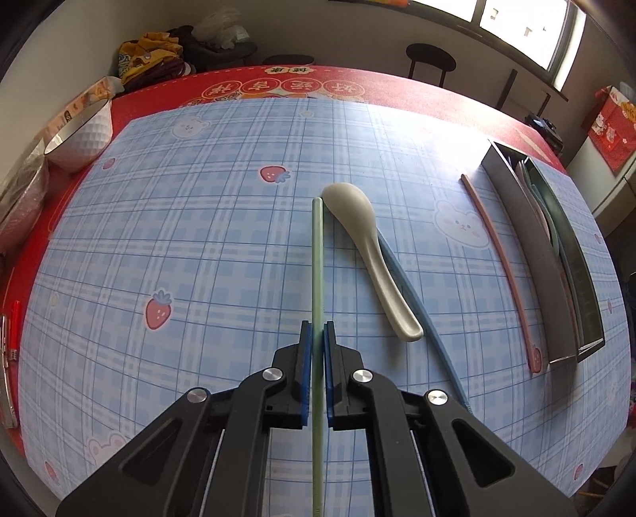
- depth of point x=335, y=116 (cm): 28
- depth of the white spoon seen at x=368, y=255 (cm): 17
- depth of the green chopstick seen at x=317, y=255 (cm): 14
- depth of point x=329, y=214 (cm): 20
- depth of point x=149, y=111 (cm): 31
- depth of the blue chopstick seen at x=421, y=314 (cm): 16
